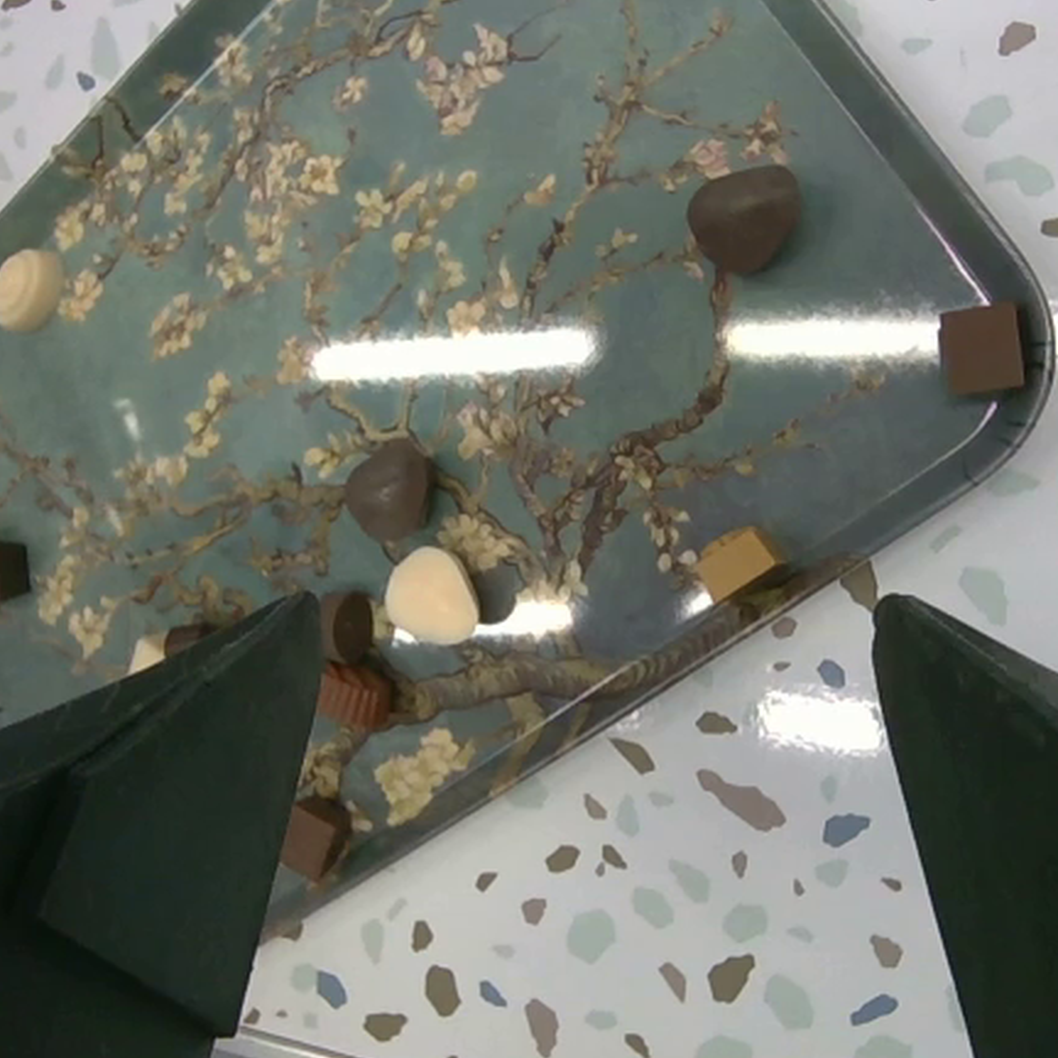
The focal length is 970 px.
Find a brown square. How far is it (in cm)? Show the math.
Location: (980, 339)
Opposite edges: (977, 306), (985, 396)
Size in the image = √((985 - 977)² + (396 - 306)²) = 90 px
Actual size ≈ 2.5 cm
Depth = focal length · actual size / size in the image = 970 · 2.5 / 90 = 26.9 cm
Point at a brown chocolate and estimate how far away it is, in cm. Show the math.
Location: (745, 211)
Opposite edges: (696, 238), (800, 204)
Size in the image = √((800 - 696)² + (238 - 204)²) = 109 px
Actual size ≈ 3.2 cm
Depth = focal length · actual size / size in the image = 970 · 3.2 / 109 = 28.5 cm
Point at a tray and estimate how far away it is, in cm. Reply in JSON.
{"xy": [375, 204], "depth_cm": 34.8}
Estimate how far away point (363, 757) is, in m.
0.357
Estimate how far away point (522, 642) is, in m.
0.333
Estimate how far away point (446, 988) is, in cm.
35.4
